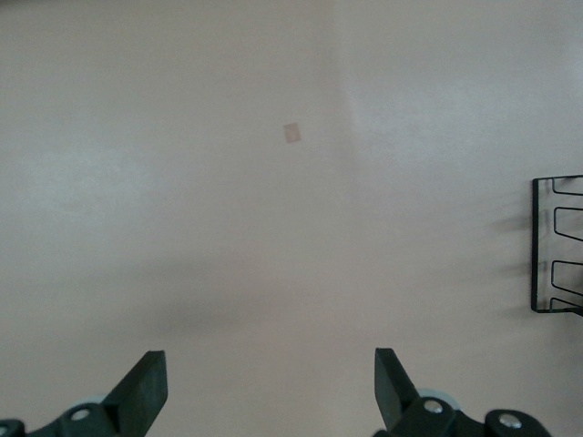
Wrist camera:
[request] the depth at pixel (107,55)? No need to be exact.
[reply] 56 cm
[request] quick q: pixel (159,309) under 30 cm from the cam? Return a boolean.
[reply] false
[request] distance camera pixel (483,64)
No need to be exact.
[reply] 56 cm
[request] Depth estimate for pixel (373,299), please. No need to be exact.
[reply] 60 cm
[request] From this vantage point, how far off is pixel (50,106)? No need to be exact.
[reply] 57 cm
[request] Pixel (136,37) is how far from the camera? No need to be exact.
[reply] 56 cm
